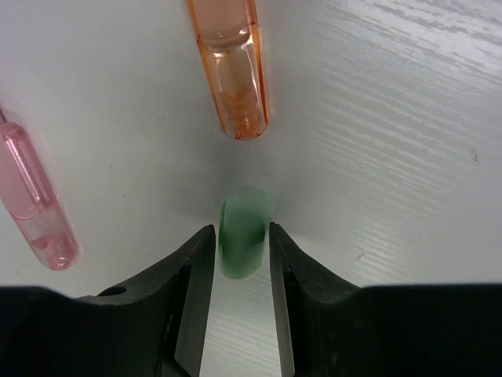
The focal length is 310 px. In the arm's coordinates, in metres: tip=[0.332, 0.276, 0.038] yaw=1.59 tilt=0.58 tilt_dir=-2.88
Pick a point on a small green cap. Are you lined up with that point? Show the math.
Small green cap: pixel (243, 236)
Spot straight below the gripper: (242, 229)
Offset right in the picture ≈ 0.001 m
Offset up in the picture ≈ -0.003 m
Picture right, in the arm's axes = (cos(yaw), sin(yaw)) = (cos(1.59), sin(1.59)) = (-0.019, 1.000)
Picture up, in the arm's axes = (-sin(yaw), cos(yaw)) = (-1.000, -0.019)
Move = offset right × picture right + offset up × picture up = 0.001 × (-0.019, 1.000) + (-0.003) × (-1.000, -0.019) = (0.003, 0.001) m
Target = tip + move = (0.332, 0.276) + (0.003, 0.001) = (0.335, 0.277) m
Distance to move = √(0.003² + 0.001²) = 0.003 m
Lined up (within 0.02 m)? 0.003 < 0.02, so yes
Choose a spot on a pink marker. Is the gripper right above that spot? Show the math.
Pink marker: pixel (35, 204)
Spot straight below the gripper: (242, 229)
Offset right in the picture ≈ -0.115 m
Offset up in the picture ≈ 0.007 m
Picture right, in the arm's axes = (cos(yaw), sin(yaw)) = (cos(1.59), sin(1.59)) = (-0.019, 1.000)
Picture up, in the arm's axes = (-sin(yaw), cos(yaw)) = (-1.000, -0.019)
Move = offset right × picture right + offset up × picture up = -0.115 × (-0.019, 1.000) + 0.007 × (-1.000, -0.019) = (-0.005, -0.115) m
Target = tip + move = (0.332, 0.276) + (-0.005, -0.115) = (0.327, 0.161) m
Distance to move = √((-0.005)² + (-0.115)²) = 0.115 m
Lined up (within 0.02 m)? 0.115 ≥ 0.02, so no
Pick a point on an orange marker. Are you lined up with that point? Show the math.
Orange marker: pixel (231, 66)
Spot straight below the gripper: (242, 229)
Offset right in the picture ≈ -0.002 m
Offset up in the picture ≈ 0.074 m
Picture right, in the arm's axes = (cos(yaw), sin(yaw)) = (cos(1.59), sin(1.59)) = (-0.019, 1.000)
Picture up, in the arm's axes = (-sin(yaw), cos(yaw)) = (-1.000, -0.019)
Move = offset right × picture right + offset up × picture up = -0.002 × (-0.019, 1.000) + 0.074 × (-1.000, -0.019) = (-0.074, -0.003) m
Target = tip + move = (0.332, 0.276) + (-0.074, -0.003) = (0.258, 0.273) m
Distance to move = √((-0.074)² + (-0.003)²) = 0.074 m
Lined up (within 0.02 m)? 0.074 ≥ 0.02, so no
